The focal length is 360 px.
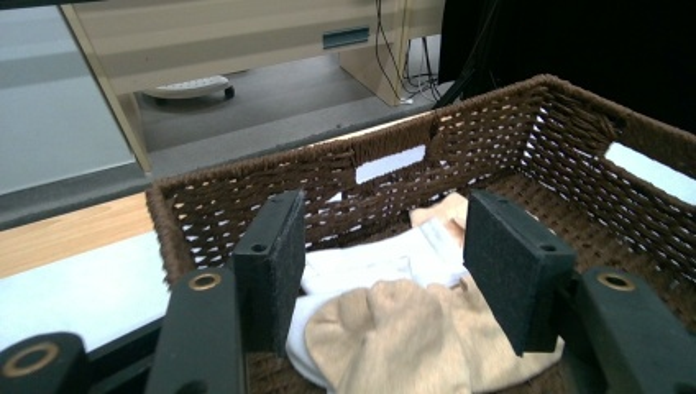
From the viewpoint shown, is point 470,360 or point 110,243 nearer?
point 470,360

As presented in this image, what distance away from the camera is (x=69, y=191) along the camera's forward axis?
4.364ft

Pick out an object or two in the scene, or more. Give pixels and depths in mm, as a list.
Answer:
- beige cloth (401,337): 217 mm

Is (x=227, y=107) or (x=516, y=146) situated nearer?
(x=516, y=146)

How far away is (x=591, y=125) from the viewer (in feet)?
1.109

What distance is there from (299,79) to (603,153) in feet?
6.300

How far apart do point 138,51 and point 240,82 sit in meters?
0.838

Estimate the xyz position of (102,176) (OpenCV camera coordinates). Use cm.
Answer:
(-96.7, -8.2, 138.9)

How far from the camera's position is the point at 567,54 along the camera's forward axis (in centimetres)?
132.6

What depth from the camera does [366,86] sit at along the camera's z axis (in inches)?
78.29

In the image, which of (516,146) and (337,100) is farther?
(337,100)

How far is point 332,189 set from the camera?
1.006 feet

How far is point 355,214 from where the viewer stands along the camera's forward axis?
33.1 cm

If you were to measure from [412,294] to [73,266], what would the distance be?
0.320 meters

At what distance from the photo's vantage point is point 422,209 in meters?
0.367

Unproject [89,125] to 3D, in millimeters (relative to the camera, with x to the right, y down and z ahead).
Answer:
(-925, -256, 1261)

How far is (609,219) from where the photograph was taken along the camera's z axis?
351mm

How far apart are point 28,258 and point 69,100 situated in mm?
1108
